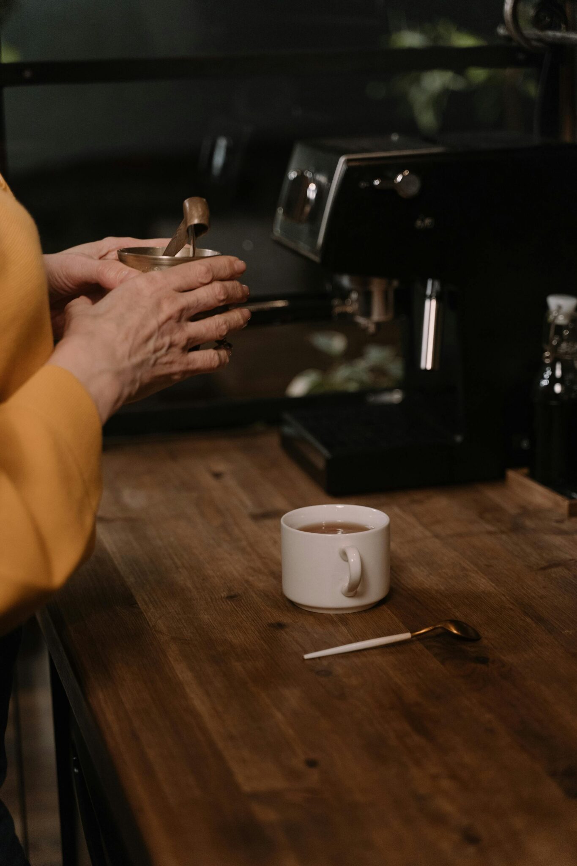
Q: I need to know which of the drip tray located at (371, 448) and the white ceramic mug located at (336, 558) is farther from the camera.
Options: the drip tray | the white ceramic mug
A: the drip tray
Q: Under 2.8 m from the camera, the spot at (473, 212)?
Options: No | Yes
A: Yes
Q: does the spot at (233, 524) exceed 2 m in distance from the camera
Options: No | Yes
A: No
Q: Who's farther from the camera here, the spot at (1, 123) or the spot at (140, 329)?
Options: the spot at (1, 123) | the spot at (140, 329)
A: the spot at (1, 123)
